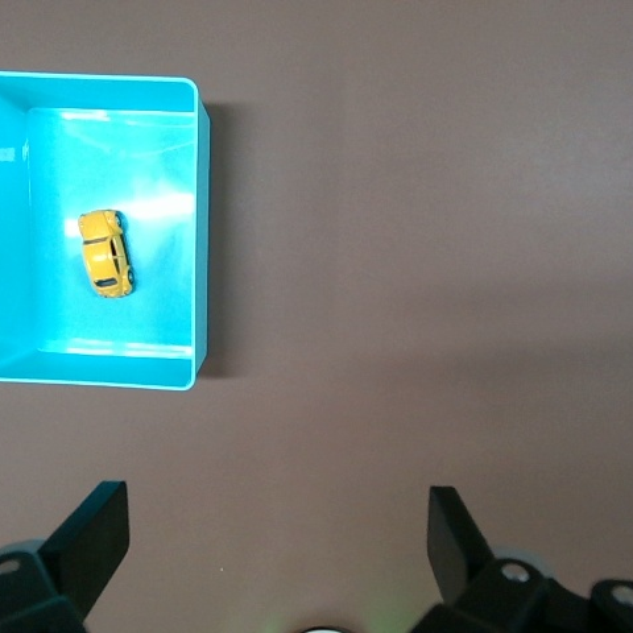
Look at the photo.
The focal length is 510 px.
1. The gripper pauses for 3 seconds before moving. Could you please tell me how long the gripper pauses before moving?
The gripper pauses for 3 seconds before moving.
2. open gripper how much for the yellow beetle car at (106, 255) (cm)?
4.9 cm
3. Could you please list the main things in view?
Toy car, blue bin, black gripper fingers, brown surface
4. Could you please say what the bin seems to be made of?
The bin seems to be made of smooth, shiny plastic.
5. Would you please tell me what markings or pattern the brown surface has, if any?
Mostly plain, with soft shadows
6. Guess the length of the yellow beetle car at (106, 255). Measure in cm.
10.2 cm
